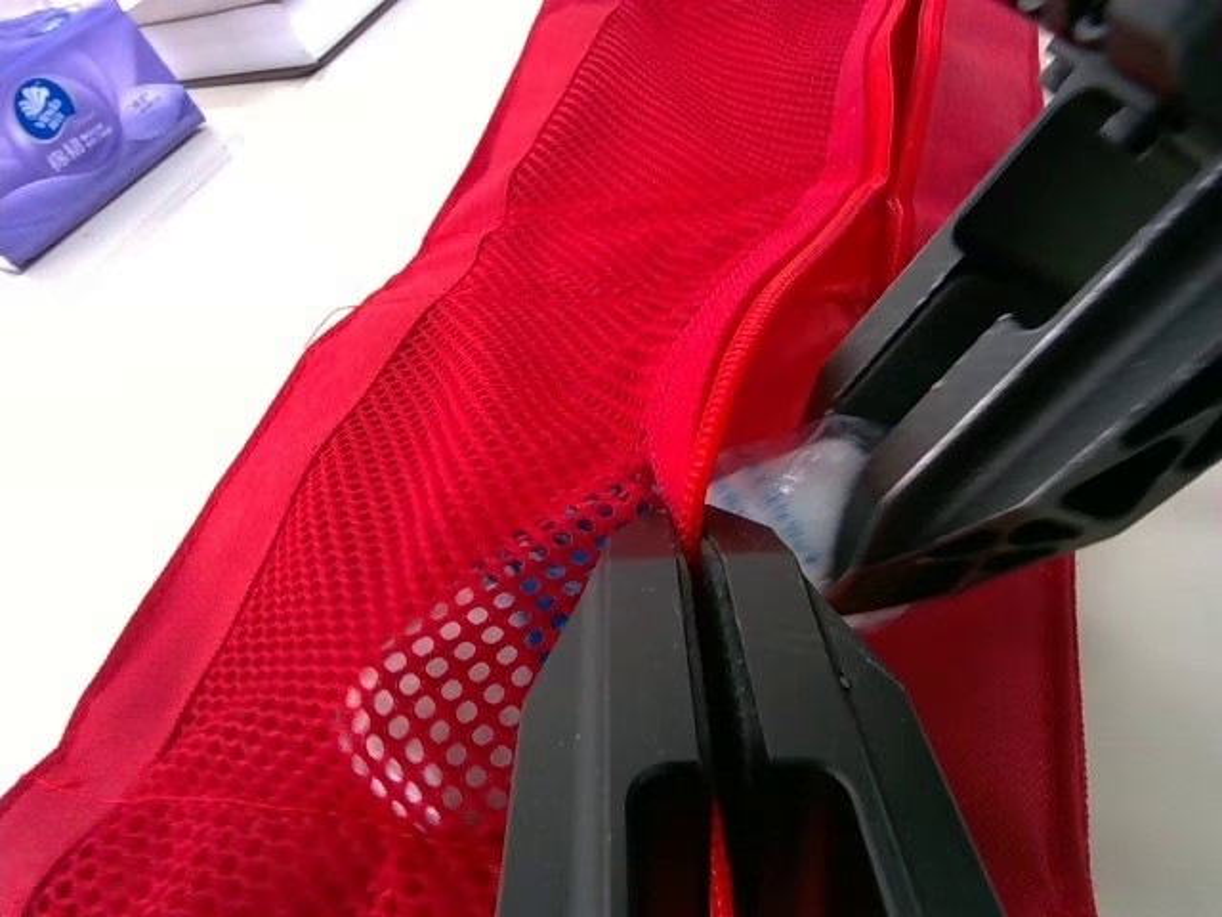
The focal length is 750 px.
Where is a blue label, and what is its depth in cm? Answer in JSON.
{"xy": [44, 106], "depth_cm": 35.4}
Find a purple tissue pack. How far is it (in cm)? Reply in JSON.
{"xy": [96, 109], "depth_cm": 36.9}
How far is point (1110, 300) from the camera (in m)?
0.082
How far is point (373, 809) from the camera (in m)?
0.099
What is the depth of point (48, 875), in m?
0.111
